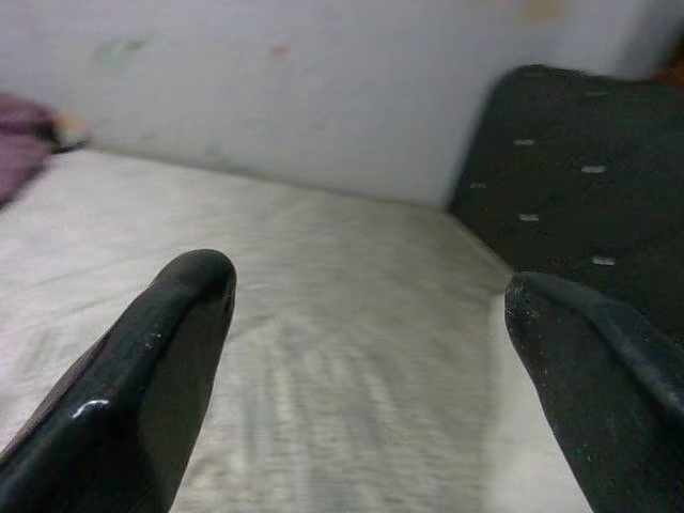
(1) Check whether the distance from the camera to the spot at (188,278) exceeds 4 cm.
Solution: yes
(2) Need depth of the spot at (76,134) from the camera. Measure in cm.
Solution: 117.4 cm
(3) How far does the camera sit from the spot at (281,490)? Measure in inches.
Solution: 18.8 in
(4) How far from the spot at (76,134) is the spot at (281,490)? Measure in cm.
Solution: 112.5 cm
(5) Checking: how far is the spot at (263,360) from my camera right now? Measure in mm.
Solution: 651 mm
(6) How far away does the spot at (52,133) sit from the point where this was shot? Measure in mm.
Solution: 1103 mm
